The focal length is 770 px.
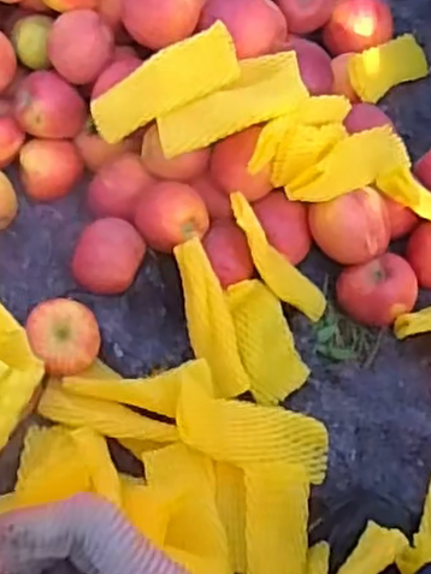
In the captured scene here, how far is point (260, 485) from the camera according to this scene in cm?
74.0

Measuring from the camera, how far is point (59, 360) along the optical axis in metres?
0.80

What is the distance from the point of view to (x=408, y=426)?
0.84 m

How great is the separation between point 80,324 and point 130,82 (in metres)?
0.26

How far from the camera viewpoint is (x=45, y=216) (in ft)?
3.02

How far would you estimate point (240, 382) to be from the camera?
0.82 m

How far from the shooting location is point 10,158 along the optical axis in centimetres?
91.0

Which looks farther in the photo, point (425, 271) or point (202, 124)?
point (425, 271)

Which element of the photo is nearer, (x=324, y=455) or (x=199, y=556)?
(x=199, y=556)

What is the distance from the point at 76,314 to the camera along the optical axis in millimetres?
809

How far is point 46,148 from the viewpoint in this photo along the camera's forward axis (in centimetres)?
90.1

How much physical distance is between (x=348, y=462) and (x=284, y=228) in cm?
26.0

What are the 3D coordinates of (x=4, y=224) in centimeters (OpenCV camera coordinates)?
(-24.8, -7.4, 89.3)

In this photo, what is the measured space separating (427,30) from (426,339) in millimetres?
471

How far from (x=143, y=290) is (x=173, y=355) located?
8.2cm

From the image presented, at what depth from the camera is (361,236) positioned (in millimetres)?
844

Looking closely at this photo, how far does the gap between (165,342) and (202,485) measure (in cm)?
18.0

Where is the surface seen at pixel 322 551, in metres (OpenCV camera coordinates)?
(0.101, 0.252, 0.766)

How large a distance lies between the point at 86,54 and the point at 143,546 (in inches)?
25.15

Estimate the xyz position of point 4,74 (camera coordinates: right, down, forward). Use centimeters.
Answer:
(-24.6, -24.7, 86.8)

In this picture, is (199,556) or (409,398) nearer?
(199,556)

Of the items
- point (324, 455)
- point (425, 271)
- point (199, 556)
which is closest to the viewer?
point (199, 556)

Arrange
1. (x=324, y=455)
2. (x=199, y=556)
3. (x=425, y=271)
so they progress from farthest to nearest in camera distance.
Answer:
(x=425, y=271), (x=324, y=455), (x=199, y=556)
